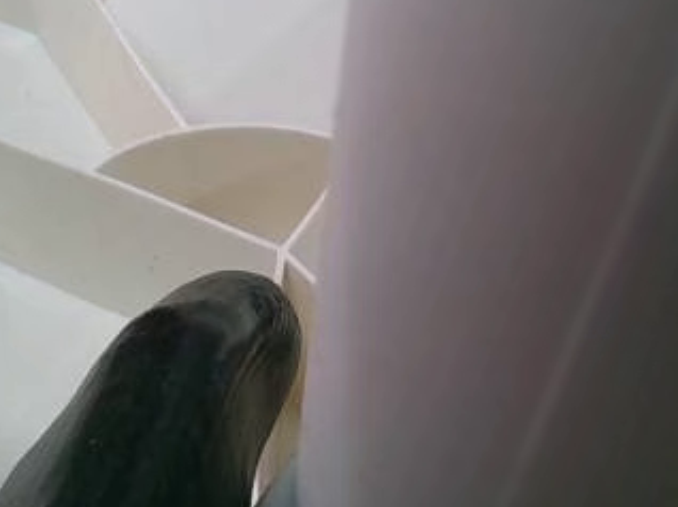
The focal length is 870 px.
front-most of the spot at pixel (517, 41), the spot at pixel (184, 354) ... the spot at pixel (517, 41)
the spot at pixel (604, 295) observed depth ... 5.2cm
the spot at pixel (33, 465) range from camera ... 6.5cm
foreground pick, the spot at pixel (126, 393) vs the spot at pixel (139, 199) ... the spot at pixel (126, 393)
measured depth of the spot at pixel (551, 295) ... 5.3cm
